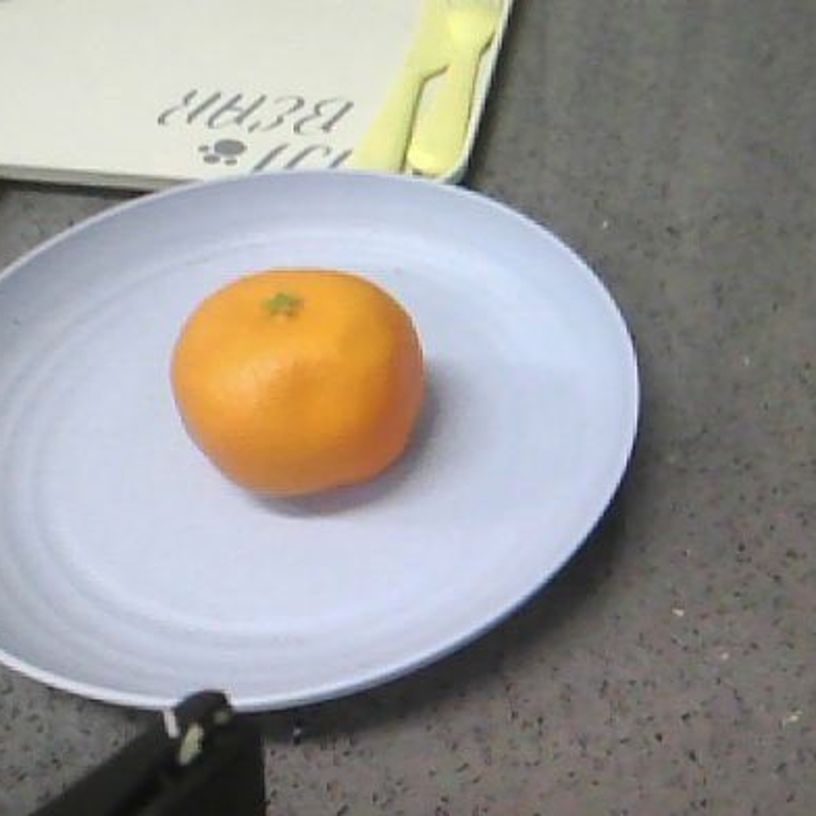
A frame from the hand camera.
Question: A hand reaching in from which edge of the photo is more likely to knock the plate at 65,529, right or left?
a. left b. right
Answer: a

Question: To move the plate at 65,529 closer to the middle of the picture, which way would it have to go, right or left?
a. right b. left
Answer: a

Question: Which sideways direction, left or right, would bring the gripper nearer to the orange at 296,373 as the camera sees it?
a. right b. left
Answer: b

